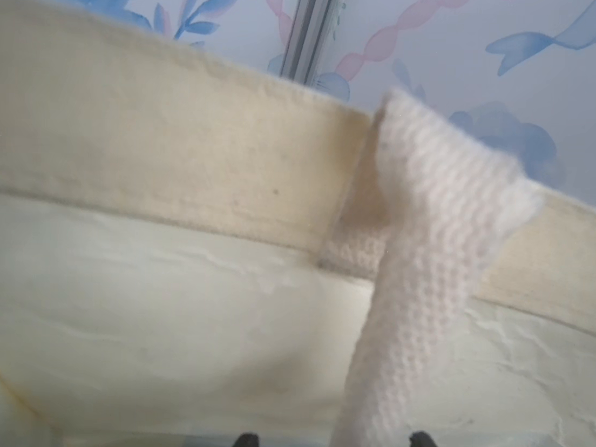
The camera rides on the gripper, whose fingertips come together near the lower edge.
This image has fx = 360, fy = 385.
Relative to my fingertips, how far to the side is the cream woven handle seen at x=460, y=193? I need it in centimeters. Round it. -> Right by 2 centimeters
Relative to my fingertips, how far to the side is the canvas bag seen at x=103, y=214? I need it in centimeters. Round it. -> Left by 4 centimeters
